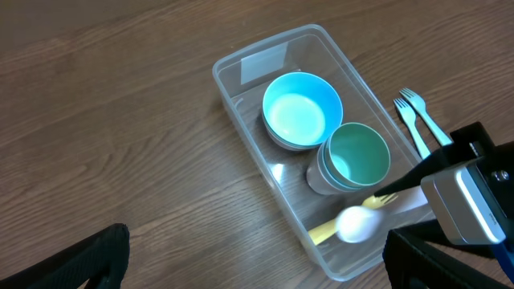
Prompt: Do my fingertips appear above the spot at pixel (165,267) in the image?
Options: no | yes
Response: yes

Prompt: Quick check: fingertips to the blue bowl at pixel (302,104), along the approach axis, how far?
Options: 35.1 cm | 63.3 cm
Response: 35.1 cm

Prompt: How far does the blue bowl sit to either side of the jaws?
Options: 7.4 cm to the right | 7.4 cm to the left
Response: 7.4 cm to the right

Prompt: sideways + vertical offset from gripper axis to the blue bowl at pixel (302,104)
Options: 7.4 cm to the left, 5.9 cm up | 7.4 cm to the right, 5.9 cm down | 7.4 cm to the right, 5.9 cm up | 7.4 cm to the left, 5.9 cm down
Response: 7.4 cm to the right, 5.9 cm down

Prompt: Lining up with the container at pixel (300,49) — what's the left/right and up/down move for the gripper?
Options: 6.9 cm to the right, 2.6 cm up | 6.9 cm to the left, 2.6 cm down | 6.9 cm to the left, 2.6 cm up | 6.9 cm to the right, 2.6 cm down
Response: 6.9 cm to the right, 2.6 cm up

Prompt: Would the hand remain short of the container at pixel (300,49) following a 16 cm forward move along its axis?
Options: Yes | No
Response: Yes

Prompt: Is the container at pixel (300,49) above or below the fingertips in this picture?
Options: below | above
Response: above

